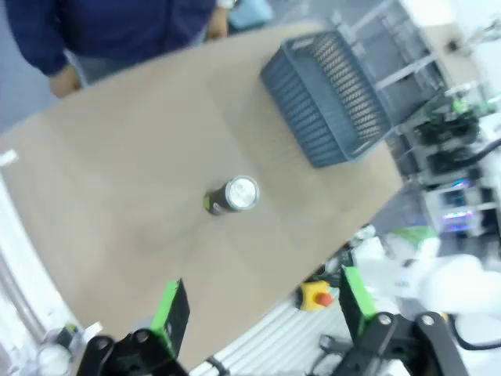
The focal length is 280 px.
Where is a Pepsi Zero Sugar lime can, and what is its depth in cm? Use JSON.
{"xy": [237, 196], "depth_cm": 43.4}
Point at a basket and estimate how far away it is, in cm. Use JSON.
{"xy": [315, 80], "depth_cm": 71.7}
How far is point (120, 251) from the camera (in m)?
0.473
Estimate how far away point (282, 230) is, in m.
0.620
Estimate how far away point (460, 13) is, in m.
2.194
